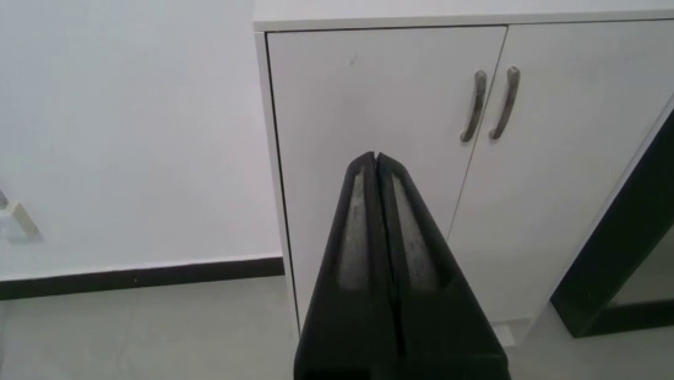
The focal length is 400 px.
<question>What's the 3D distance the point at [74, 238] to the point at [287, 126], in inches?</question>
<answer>24.9in</answer>
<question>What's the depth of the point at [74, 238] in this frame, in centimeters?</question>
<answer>77.7cm</answer>
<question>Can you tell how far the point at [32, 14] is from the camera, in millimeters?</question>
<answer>510mm</answer>
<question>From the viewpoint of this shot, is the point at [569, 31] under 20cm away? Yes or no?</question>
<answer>no</answer>
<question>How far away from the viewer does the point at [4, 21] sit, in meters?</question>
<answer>0.512m</answer>
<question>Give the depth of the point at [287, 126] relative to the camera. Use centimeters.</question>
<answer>37.3cm</answer>
